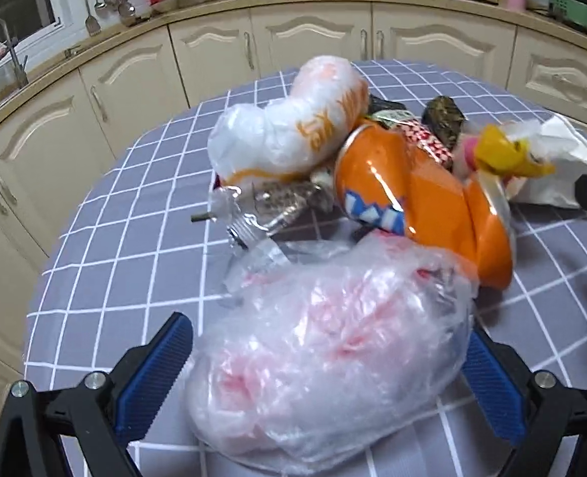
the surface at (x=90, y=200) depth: 244 millimetres.
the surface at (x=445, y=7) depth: 568 millimetres.
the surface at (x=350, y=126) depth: 174 millimetres.
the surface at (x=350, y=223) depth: 182 millimetres.
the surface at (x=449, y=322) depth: 90 millimetres.
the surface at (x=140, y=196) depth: 232 millimetres.
